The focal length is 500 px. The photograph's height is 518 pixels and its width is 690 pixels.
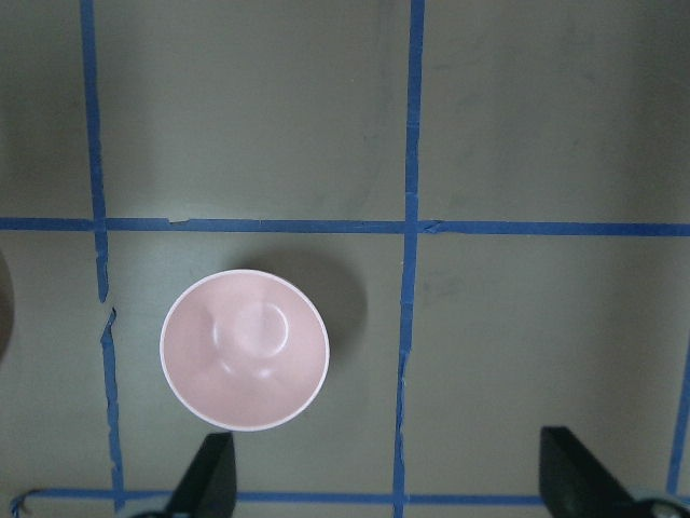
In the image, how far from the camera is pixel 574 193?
386mm

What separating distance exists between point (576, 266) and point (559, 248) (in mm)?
20

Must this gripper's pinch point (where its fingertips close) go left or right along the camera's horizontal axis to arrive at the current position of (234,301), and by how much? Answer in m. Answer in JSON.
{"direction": "left", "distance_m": 0.101}

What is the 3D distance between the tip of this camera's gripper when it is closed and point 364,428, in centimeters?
27.7

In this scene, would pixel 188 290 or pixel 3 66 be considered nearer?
pixel 188 290

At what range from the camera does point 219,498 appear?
0.420 feet

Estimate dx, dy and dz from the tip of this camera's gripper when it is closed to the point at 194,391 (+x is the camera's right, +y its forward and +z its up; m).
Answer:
(-0.125, 0.211, -0.039)

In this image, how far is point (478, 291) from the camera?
40.1 cm

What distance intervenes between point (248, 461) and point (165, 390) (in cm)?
9.4

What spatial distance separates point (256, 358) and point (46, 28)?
0.294 m

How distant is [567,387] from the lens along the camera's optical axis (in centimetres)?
41.4

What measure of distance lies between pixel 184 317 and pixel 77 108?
7.04 inches

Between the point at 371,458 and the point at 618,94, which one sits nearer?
the point at 618,94

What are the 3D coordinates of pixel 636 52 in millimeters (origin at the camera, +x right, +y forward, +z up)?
(214, 367, 154)

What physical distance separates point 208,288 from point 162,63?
171 mm

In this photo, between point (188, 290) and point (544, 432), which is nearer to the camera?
point (544, 432)

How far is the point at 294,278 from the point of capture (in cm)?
40.3

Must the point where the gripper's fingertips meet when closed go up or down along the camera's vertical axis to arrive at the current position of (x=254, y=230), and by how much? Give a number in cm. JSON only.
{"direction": "up", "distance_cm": 8.2}

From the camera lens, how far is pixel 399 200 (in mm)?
389

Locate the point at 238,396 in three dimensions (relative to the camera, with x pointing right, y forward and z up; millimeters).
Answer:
(-84, 390, -106)

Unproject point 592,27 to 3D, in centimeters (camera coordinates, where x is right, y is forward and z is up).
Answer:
(18.0, 36.4, 17.1)

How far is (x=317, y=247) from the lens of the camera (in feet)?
1.302

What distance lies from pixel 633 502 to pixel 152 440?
40.4 centimetres

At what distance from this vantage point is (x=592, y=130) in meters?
0.378

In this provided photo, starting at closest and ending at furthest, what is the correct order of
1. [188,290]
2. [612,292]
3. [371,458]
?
[188,290] → [612,292] → [371,458]

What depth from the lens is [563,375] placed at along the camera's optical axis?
41.2 cm

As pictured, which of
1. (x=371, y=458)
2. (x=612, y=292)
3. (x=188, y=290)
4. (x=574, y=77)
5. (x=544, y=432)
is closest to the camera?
(x=544, y=432)
